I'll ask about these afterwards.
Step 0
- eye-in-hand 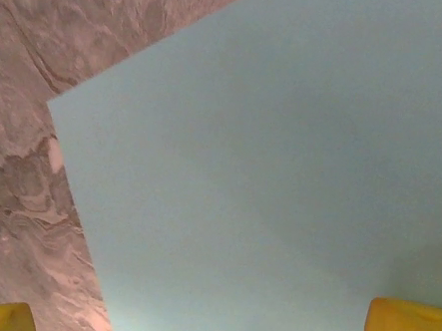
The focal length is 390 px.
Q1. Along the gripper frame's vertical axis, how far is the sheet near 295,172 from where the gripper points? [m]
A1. Up by 0.026 m

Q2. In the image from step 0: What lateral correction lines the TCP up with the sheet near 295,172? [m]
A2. Right by 0.026 m

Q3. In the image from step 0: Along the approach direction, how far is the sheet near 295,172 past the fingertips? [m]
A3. 0.027 m

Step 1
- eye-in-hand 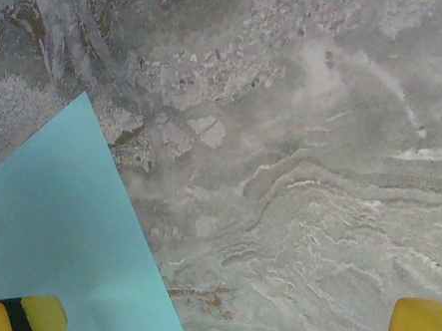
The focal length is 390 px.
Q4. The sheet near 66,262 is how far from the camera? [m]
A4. 0.217 m

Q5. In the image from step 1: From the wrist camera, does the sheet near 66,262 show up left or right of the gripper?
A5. Left

